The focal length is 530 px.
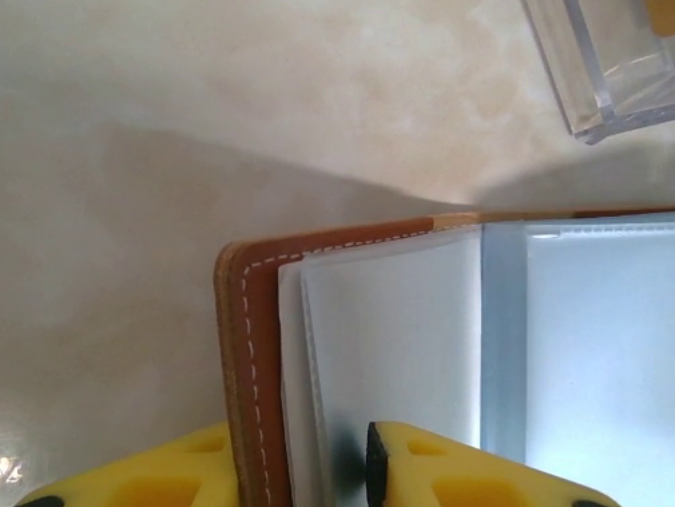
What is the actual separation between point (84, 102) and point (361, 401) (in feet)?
0.240

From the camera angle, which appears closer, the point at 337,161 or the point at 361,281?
the point at 361,281

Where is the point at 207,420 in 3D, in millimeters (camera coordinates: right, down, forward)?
(-27, 35, 109)

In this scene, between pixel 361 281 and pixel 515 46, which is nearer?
pixel 361 281

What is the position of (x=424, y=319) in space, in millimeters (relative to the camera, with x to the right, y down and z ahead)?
(17, 13, 105)

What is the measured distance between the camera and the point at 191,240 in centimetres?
10.3

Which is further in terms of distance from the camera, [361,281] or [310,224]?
[310,224]

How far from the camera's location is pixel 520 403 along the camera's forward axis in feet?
0.401

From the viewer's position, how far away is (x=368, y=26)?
4.35 inches

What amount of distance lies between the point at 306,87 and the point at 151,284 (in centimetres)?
5.0

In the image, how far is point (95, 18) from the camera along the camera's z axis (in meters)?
0.092

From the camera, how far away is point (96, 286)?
9.8 centimetres

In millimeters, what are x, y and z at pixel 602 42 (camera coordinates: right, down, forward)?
(66, -53, 133)

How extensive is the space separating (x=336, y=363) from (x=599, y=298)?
73mm

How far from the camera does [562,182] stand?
0.439 feet

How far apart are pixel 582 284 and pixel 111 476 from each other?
0.105 m

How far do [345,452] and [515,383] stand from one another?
0.167ft

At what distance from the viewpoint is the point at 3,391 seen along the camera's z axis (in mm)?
94

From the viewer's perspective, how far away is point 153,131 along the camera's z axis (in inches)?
3.86

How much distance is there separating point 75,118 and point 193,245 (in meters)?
0.031

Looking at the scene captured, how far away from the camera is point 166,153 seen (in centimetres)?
9.9
